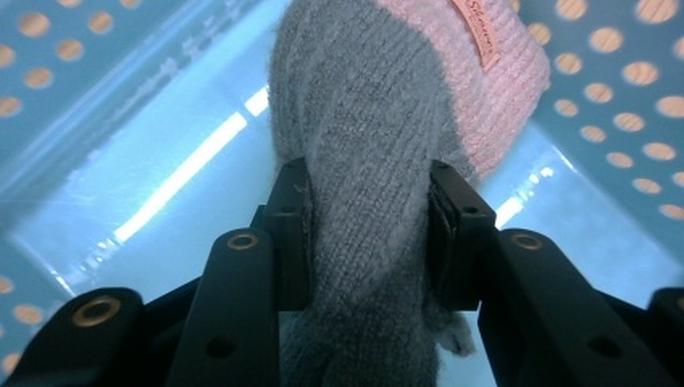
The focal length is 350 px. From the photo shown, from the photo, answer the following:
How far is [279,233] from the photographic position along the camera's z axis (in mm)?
76

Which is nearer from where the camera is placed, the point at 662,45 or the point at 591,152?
the point at 662,45

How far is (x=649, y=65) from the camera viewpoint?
107 millimetres

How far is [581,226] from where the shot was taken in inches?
6.26

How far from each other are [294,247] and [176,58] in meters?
0.122

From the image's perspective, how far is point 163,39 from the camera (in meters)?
0.154

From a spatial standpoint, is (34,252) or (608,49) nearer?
(608,49)

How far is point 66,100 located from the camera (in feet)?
0.477

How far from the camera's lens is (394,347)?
0.263 feet

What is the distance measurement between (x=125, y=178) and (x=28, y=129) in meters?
0.042

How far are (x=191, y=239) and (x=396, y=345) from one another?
10.1cm

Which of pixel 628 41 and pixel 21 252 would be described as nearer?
pixel 628 41

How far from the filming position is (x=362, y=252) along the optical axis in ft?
0.257

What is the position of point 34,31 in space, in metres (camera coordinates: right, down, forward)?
(-0.109, -0.058, 0.124)

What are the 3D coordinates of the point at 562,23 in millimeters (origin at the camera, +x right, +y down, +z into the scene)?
(73, -56, 114)

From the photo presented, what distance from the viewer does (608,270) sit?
158 millimetres

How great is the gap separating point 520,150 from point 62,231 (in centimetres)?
20.1

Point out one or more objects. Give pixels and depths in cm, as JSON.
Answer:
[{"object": "sock", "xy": [363, 105], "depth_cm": 8.3}, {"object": "perforated walls", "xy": [71, 49], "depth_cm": 13.6}]
